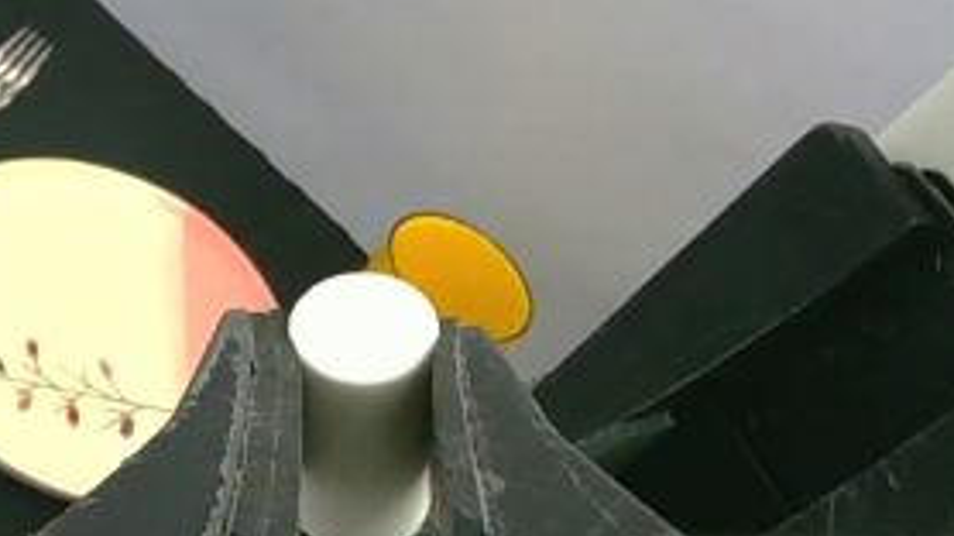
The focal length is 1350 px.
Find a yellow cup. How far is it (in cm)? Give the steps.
Position in the image: (451, 259)
Opposite edges: (392, 229), (529, 314)
Size in pixels = sqrt((529 - 392)^2 + (314 - 229)^2) = 161 px
True size ≈ 8.7 cm
Depth = focal length * true size / size in pixels = 1350 * 8.7 / 161 = 73.0 cm
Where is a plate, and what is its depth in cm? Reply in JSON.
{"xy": [56, 290], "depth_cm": 66.9}
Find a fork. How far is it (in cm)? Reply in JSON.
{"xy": [1, 77], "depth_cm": 75.4}
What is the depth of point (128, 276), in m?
0.698
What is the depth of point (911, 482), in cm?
18.8
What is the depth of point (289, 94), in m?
0.857
